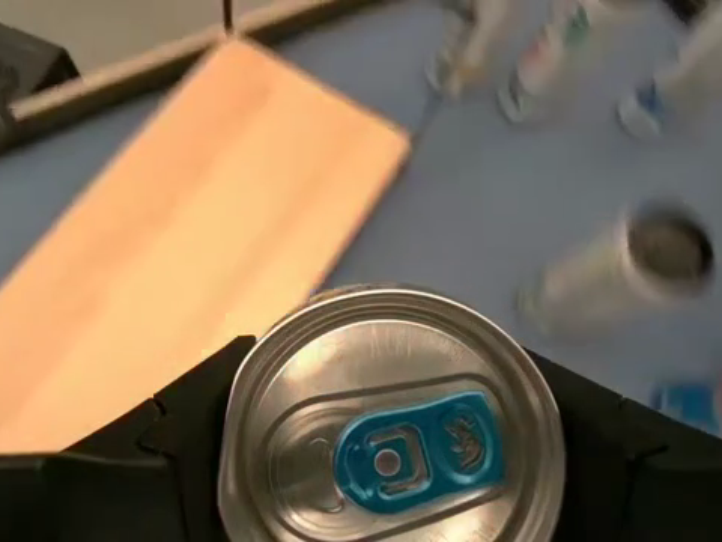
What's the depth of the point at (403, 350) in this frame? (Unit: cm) ~9.0 cm
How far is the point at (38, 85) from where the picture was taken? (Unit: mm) ~412 mm
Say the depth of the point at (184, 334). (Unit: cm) ~34.5 cm
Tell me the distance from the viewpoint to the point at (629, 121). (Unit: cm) ~51.2 cm
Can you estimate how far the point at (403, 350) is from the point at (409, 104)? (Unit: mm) ~436 mm
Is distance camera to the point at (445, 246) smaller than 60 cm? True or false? true
